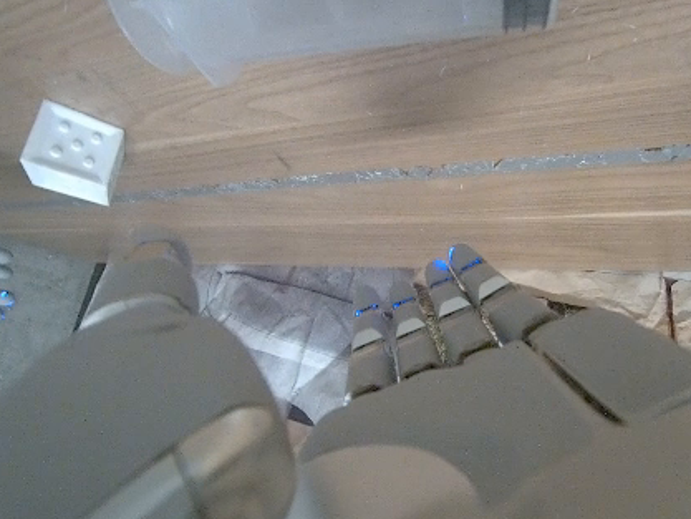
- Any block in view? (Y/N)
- Y.
